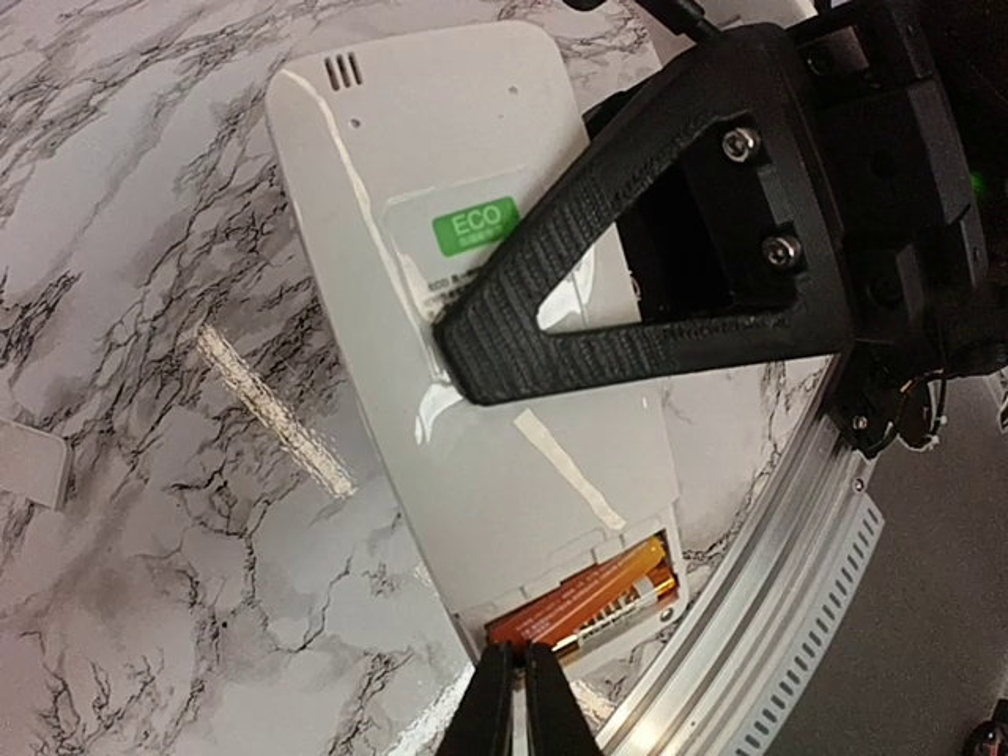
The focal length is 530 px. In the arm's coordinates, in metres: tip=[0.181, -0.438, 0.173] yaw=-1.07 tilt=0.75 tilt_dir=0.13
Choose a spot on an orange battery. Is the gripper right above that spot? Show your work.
Orange battery: at (558, 613)
Spot straight below the gripper: (511, 660)
Error right in the image ≈ 0.010 m
Error up in the image ≈ 0.009 m
Image right, in the arm's axes = (cos(yaw), sin(yaw)) = (cos(-1.07), sin(-1.07)) = (0.480, -0.877)
Image up, in the arm's axes = (-sin(yaw), cos(yaw)) = (0.877, 0.480)
Move = error right · image right + error up · image up = 0.010 · (0.480, -0.877) + 0.009 · (0.877, 0.480) = (0.013, -0.004) m
New position = tip + move = (0.181, -0.438) + (0.013, -0.004) = (0.194, -0.442) m
Length of the move = √(0.013² + (-0.004)²) = 0.014 m
Lined up (within 0.02 m)? 0.014 < 0.02, so yes
